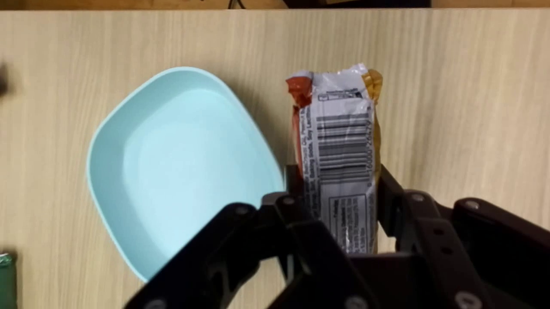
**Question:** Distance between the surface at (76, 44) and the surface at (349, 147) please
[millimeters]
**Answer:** 351mm

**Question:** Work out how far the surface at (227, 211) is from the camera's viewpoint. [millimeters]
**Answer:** 119mm

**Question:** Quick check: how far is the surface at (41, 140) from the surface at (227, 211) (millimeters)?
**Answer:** 366mm

